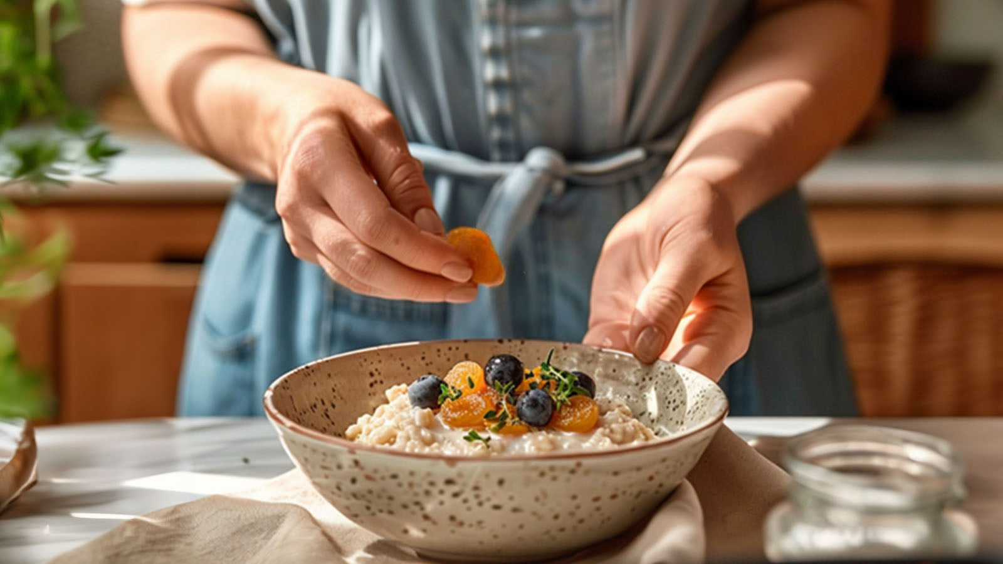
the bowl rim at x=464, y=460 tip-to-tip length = 17.9 cm
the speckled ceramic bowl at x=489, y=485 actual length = 16.1 cm
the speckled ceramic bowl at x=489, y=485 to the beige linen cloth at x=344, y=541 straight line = 9.9 cm
